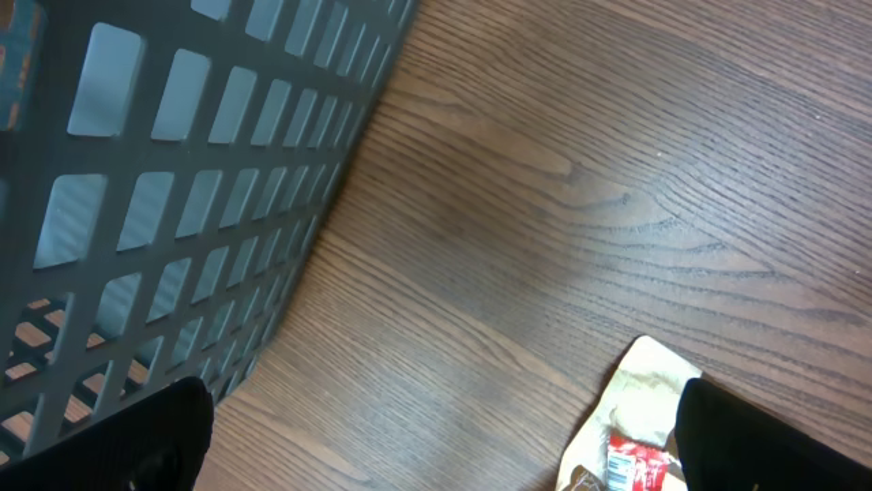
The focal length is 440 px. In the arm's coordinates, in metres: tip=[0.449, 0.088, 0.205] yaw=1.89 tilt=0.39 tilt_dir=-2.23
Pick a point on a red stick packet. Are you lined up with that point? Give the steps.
Red stick packet: pixel (636, 461)
Where the gripper would land: (506, 256)
Gap right in the image ~ 0.091 m
Gap up in the image ~ -0.134 m
Image right, in the arm's axes = (cos(yaw), sin(yaw)) = (cos(1.89), sin(1.89)) = (-0.314, 0.949)
Image up, in the arm's axes = (-sin(yaw), cos(yaw)) = (-0.949, -0.314)
Move = gap right * image right + gap up * image up = 0.091 * (-0.314, 0.949) + (-0.134) * (-0.949, -0.314) = (0.099, 0.128) m
Target = tip + move = (0.449, 0.088) + (0.099, 0.128) = (0.548, 0.216) m
Distance to move = sqrt(0.099**2 + 0.128**2) = 0.162 m
Lined up (within 0.02 m)? 0.162 >= 0.02, so no
